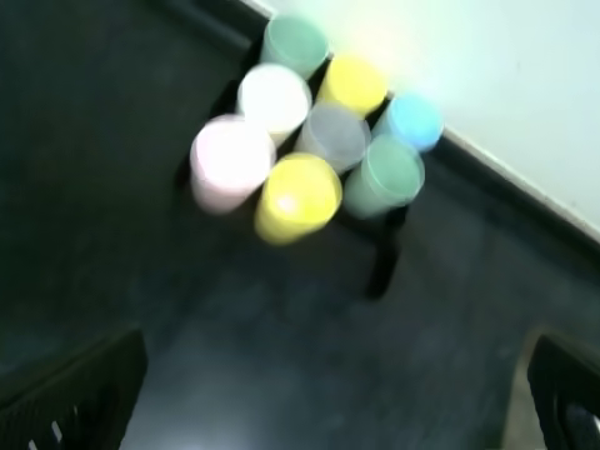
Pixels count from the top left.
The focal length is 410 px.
For this image, determine the depth of the spot at pixel (483, 18). Report lengths in cm. Return JSON.
Answer: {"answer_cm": 41.6}
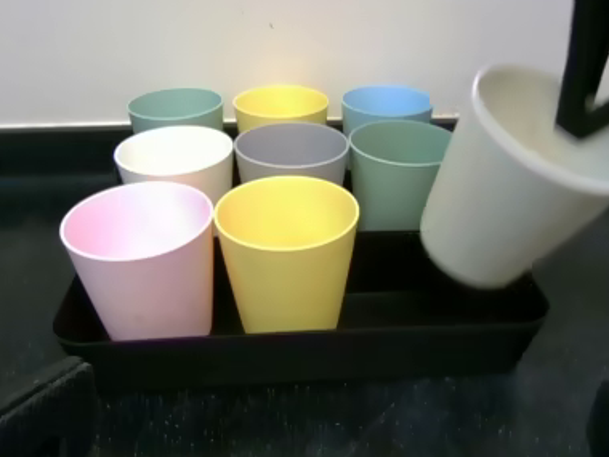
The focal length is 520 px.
For this image, determine the depth of the spot at pixel (297, 223). Report lengths in cm. Return JSON.
Answer: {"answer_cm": 31.3}
